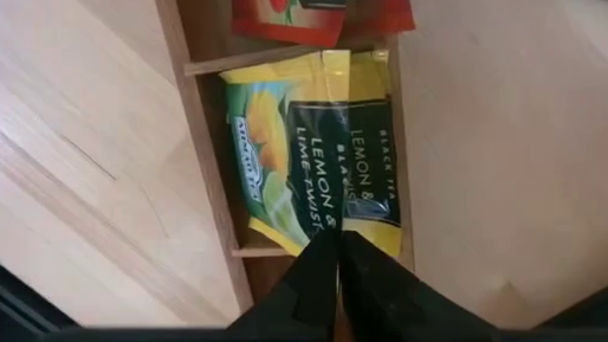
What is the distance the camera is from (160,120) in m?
0.20

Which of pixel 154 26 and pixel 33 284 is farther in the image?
pixel 33 284

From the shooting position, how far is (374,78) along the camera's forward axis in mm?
110

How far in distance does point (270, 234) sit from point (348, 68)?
66mm

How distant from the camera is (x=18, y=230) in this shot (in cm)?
24.0

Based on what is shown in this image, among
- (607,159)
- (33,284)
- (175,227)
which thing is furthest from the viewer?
(33,284)

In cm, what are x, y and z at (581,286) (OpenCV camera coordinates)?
(14.0, 5.9, 19.1)

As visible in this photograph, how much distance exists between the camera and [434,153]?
0.18 m

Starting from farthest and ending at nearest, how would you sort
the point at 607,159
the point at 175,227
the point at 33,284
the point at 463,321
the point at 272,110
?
1. the point at 33,284
2. the point at 175,227
3. the point at 607,159
4. the point at 272,110
5. the point at 463,321

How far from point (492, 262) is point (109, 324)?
241mm

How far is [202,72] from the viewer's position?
132 millimetres

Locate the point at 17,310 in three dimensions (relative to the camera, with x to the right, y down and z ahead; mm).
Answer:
(-193, 94, 255)

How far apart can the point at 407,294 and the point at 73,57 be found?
0.660 ft

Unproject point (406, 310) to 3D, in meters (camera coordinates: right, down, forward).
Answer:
(0.017, 0.023, 0.062)

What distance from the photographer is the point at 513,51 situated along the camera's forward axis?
0.16m

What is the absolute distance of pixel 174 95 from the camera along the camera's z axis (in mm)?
192

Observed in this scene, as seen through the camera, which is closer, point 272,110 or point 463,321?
point 463,321

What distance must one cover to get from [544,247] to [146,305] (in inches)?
9.11

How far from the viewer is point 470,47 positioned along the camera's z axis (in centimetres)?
16.3

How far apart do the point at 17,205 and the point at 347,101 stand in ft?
0.75

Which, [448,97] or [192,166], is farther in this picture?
[192,166]

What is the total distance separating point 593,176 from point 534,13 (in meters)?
0.08

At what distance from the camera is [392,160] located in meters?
0.11
